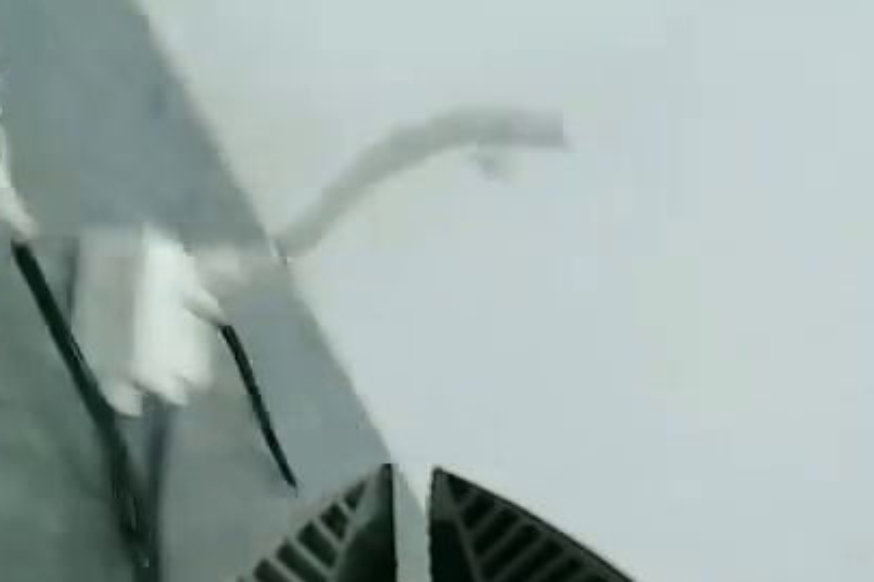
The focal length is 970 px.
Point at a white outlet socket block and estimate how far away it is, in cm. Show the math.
Location: (145, 309)
Opposite edges: (144, 227), (144, 391)
Span in pixels = 391 − 227 = 164 px
True span ≈ 5.4 cm
Depth = focal length × true span ÷ span in pixels = 970 × 5.4 ÷ 164 = 31.9 cm
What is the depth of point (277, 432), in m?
0.488
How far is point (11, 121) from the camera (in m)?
0.322
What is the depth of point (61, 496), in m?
0.304
